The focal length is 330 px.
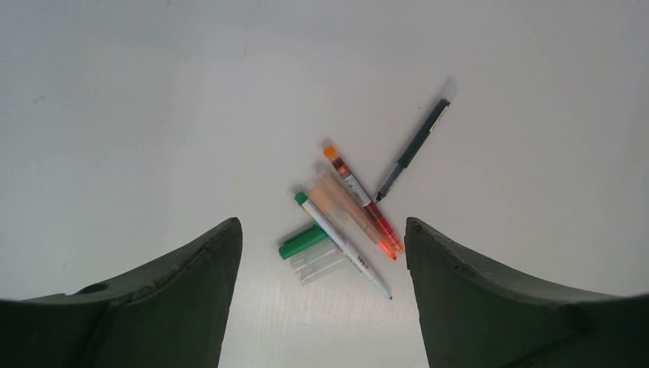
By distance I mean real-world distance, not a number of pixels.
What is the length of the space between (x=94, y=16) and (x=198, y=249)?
225mm

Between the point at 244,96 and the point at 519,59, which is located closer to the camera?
the point at 244,96

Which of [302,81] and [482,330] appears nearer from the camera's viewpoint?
[482,330]

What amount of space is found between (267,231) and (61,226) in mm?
157

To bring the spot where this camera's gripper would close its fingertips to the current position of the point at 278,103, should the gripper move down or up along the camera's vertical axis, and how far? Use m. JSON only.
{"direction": "up", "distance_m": 0.082}

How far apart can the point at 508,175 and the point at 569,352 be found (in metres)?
0.283

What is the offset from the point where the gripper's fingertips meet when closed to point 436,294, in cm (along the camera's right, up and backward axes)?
(3.7, -1.8, 4.3)

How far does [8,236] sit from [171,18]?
20.5cm

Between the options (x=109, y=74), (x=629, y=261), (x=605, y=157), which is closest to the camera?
(x=109, y=74)

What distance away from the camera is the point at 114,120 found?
24.4 cm

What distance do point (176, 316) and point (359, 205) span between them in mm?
211

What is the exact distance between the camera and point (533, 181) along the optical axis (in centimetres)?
30.8

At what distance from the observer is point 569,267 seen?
13.12 inches

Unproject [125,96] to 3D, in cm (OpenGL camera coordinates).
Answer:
(-14.9, 6.6, -24.2)

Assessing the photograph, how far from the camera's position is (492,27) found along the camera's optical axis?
0.906 ft

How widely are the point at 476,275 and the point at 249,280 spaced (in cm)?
23.3

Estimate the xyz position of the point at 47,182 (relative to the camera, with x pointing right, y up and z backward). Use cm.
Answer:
(-20.9, 0.2, -24.4)

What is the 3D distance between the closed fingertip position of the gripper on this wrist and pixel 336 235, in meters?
0.132

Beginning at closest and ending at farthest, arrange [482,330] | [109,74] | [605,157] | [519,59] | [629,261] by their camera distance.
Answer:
1. [482,330]
2. [109,74]
3. [519,59]
4. [605,157]
5. [629,261]

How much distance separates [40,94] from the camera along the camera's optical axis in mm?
233

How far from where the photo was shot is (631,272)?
13.64 inches

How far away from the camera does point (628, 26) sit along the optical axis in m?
0.295

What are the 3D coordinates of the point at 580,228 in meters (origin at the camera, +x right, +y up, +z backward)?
(0.255, -0.043, -0.326)

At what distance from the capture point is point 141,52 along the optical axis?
9.39 inches

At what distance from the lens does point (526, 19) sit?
27.9 centimetres

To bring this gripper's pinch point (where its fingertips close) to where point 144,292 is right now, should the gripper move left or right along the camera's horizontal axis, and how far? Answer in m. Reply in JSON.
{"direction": "left", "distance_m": 0.038}
